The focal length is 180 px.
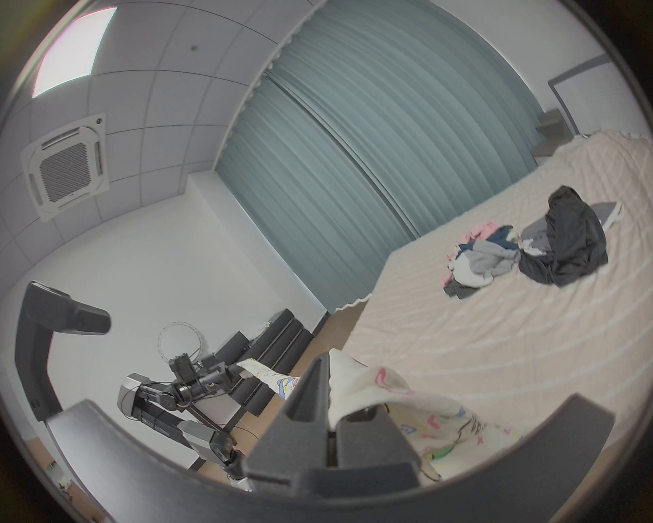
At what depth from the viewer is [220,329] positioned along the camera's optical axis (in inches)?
71.29

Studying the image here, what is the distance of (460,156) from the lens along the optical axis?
1091 mm

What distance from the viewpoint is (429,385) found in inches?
14.77

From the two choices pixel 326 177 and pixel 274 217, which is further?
pixel 274 217

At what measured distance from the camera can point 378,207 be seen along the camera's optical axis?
5.290 ft

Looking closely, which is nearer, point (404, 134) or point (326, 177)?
point (404, 134)

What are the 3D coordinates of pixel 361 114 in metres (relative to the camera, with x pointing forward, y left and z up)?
(1.270, -0.309, 1.307)

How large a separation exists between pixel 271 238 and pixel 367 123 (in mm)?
1834

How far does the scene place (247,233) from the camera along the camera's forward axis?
2276mm

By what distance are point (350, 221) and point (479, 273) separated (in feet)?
4.630

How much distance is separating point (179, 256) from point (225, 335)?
1.164 metres

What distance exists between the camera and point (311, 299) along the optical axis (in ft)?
8.213

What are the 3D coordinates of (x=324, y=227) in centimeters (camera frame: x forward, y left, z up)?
(198.3, 1.4, 38.3)

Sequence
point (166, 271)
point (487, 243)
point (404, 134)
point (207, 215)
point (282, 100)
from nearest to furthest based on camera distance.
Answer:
point (487, 243), point (404, 134), point (282, 100), point (166, 271), point (207, 215)

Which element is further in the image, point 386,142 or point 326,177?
point 326,177

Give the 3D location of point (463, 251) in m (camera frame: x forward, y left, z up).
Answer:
(0.634, -0.583, 0.043)

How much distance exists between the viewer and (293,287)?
239.2cm

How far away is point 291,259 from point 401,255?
150.0 centimetres

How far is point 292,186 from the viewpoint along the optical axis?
190.5 cm

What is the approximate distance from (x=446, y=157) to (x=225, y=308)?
279.7cm

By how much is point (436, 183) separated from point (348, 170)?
81.1 cm

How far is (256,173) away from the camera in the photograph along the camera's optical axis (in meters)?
2.036

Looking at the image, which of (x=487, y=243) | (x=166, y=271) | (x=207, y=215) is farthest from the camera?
(x=207, y=215)
